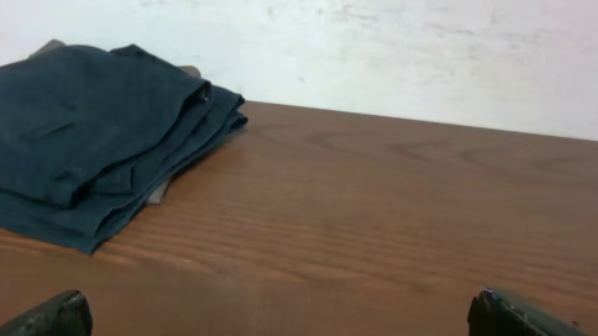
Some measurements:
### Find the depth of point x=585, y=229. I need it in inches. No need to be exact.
Its depth is about 17 inches.

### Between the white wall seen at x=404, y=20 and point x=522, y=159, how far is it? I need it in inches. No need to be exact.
Around 10 inches.

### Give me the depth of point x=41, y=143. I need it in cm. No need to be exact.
Close to 35 centimeters.

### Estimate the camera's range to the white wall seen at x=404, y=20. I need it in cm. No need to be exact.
55 centimeters.

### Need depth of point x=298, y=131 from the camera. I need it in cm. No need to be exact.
Estimated at 54 centimeters.

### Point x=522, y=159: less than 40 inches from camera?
Yes

